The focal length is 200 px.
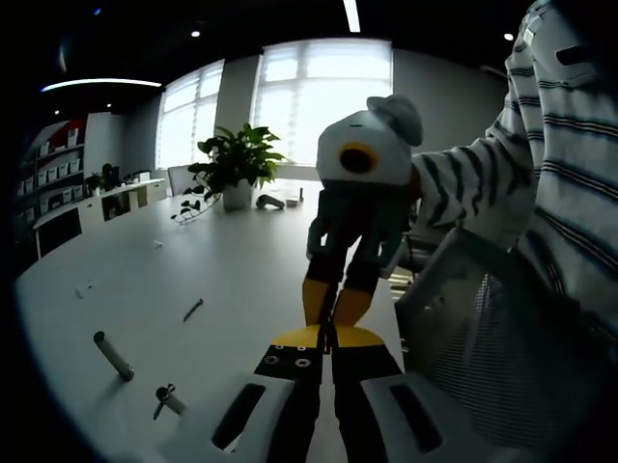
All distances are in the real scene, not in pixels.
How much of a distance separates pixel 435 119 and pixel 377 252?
8.457 feet

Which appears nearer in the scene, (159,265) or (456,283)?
(456,283)

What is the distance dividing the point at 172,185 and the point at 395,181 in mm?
1662

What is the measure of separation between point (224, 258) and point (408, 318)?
38.2 centimetres

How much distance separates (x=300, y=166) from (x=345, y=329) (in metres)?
2.478

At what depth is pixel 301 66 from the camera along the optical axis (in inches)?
77.52

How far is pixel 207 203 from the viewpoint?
0.849 meters

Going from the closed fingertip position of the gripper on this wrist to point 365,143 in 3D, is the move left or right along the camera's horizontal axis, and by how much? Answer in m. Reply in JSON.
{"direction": "right", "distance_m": 0.025}

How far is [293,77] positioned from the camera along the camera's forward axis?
2.042m

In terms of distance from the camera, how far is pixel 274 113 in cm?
223.7

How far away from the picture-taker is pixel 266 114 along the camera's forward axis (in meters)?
2.253

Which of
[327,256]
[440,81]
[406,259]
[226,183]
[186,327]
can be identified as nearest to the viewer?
[327,256]

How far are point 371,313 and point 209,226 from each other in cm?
55.3

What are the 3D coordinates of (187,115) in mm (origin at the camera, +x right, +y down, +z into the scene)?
(-2309, -2055, 2457)

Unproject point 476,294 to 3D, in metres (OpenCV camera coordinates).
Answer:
(0.193, 0.074, 0.196)

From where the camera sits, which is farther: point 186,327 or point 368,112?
point 186,327

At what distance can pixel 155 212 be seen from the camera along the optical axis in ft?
2.265

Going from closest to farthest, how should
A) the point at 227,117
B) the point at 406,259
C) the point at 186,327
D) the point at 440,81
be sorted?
the point at 186,327 < the point at 406,259 < the point at 440,81 < the point at 227,117

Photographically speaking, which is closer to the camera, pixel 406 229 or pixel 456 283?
pixel 406 229

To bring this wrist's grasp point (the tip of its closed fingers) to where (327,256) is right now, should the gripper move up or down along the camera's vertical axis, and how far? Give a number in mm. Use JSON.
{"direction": "up", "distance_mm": 43}

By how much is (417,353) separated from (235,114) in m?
3.025

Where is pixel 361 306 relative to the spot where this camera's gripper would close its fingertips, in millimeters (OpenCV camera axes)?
(23, -10, 19)

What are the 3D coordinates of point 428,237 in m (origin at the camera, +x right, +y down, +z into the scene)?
(0.766, 0.015, 1.357)

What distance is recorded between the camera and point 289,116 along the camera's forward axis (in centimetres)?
222.8

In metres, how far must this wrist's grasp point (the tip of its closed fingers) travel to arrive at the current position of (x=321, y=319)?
0.021

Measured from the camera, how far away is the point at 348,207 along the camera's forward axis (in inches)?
6.79

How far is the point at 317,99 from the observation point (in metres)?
2.109
